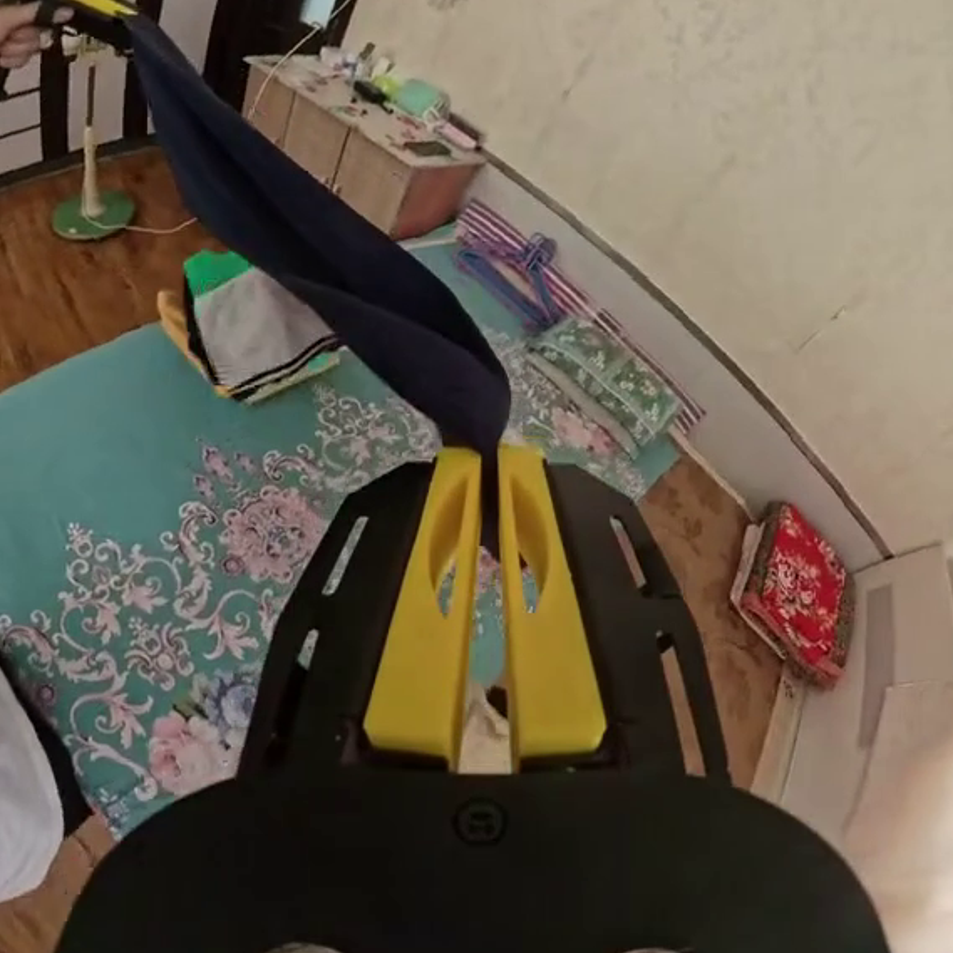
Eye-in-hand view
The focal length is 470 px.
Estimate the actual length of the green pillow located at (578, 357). 0.51 meters
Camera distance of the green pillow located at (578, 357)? 1.50 meters
